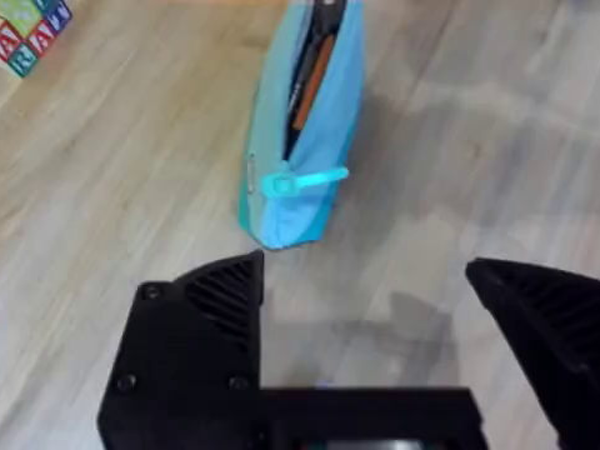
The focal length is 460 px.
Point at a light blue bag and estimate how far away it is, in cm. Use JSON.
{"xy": [288, 191], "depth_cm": 31.5}
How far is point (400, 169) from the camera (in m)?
0.42
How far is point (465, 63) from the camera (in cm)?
44.3
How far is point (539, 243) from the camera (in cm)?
39.0
